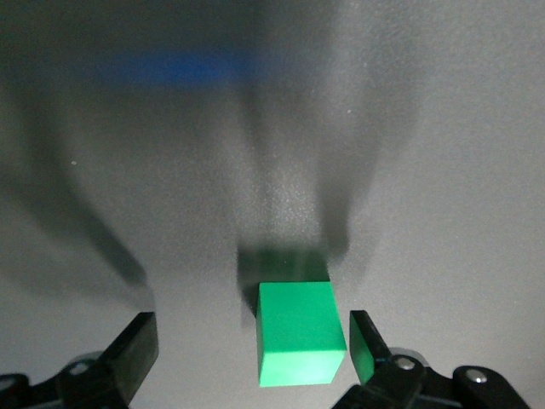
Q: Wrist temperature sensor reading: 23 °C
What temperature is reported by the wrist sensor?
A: The wrist sensor reports a temperature of 23 °C.
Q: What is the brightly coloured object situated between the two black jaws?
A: It is a green block.
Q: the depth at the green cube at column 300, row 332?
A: 138 millimetres
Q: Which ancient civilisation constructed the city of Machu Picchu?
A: The Inca civilisation
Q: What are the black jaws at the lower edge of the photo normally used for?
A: Gripping and holding objects
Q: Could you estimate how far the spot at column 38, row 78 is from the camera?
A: 86 millimetres
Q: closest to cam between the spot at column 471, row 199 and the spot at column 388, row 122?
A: the spot at column 388, row 122
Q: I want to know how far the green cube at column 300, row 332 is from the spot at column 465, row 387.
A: 63 millimetres
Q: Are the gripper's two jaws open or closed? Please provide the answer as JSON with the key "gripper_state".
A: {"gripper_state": "open"}
